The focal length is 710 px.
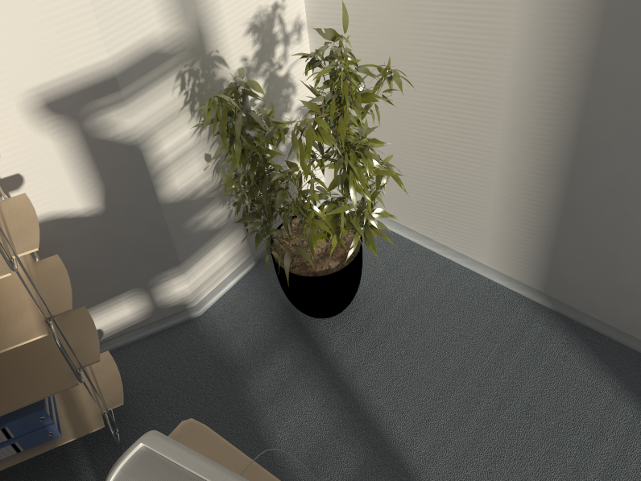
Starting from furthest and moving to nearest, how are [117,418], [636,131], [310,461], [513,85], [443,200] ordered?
[443,200] > [117,418] > [310,461] > [513,85] > [636,131]

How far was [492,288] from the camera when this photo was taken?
2.73 metres

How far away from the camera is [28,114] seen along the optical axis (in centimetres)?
199

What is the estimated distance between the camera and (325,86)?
2.04 meters

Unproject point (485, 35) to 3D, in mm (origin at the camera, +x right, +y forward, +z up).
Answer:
(491, 2102, 613)

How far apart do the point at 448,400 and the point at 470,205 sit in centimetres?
71

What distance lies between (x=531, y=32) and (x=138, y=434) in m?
1.79

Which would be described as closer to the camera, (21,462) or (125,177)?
(125,177)

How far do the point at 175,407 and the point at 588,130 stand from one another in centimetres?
163

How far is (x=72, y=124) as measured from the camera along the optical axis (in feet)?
6.76

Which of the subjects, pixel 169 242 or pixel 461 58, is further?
pixel 169 242

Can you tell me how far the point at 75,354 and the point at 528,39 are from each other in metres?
1.60

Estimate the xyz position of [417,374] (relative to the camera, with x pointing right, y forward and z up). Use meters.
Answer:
(0.34, 2.49, -0.47)

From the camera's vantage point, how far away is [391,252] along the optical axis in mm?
2899

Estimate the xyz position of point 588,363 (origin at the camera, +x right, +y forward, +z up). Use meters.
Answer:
(0.94, 2.46, -0.43)

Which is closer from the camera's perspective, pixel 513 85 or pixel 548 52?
pixel 548 52

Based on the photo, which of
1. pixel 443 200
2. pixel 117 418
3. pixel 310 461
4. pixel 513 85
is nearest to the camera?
pixel 513 85

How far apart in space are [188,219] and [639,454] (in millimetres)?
1676

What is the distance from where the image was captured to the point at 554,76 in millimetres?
2035

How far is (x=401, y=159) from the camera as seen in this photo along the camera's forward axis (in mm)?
2703

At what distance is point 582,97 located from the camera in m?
2.02

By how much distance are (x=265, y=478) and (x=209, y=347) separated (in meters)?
1.19

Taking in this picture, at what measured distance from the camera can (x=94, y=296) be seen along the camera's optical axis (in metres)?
2.52
